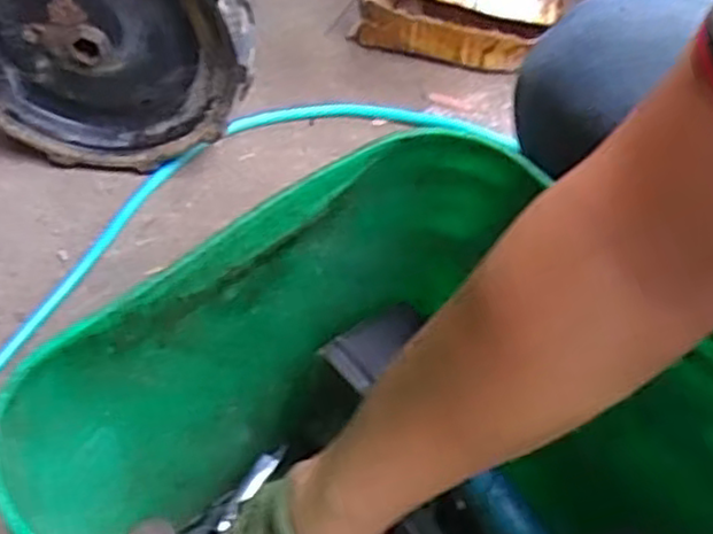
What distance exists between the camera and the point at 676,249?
30.4 centimetres

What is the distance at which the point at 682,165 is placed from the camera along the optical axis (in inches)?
11.40

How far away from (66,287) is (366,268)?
0.36m

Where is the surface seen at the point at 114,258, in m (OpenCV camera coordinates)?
(-0.241, -0.007, 0.773)

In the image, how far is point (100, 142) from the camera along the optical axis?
820mm

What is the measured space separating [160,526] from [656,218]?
36.6cm

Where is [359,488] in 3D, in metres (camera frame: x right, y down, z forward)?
(0.001, 0.113, 0.402)

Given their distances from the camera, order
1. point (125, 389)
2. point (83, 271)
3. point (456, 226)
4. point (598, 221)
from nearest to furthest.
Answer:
1. point (598, 221)
2. point (125, 389)
3. point (456, 226)
4. point (83, 271)

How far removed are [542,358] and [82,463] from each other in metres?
0.24

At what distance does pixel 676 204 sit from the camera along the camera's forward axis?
295mm

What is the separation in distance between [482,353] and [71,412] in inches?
7.80

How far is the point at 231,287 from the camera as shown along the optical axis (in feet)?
1.35

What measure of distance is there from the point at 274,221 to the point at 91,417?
138 mm

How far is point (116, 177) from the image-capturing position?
0.83 metres

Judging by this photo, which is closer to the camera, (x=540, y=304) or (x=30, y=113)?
(x=540, y=304)

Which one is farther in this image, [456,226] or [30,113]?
[30,113]

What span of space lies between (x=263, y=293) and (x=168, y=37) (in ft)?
1.29

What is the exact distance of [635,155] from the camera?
0.983 ft

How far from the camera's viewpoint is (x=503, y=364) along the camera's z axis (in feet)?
1.13

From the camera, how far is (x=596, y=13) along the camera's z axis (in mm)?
412

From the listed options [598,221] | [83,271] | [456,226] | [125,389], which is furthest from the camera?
[83,271]

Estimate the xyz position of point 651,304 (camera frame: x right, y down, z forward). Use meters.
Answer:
(0.112, 0.015, 0.318)
